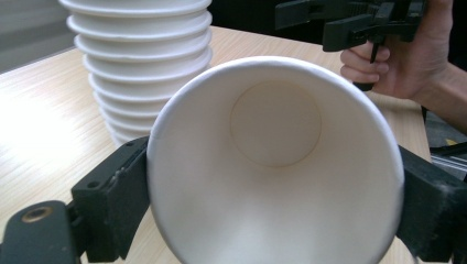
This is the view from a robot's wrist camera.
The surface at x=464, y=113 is two centimetres above the table.
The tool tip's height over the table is ten centimetres.
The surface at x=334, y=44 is eleven centimetres above the table.
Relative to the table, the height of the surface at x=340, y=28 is thirteen centimetres.
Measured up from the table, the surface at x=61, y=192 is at zero centimetres.
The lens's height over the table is eighteen centimetres.
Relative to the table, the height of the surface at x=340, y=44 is eleven centimetres.
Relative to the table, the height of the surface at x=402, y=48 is nine centimetres.
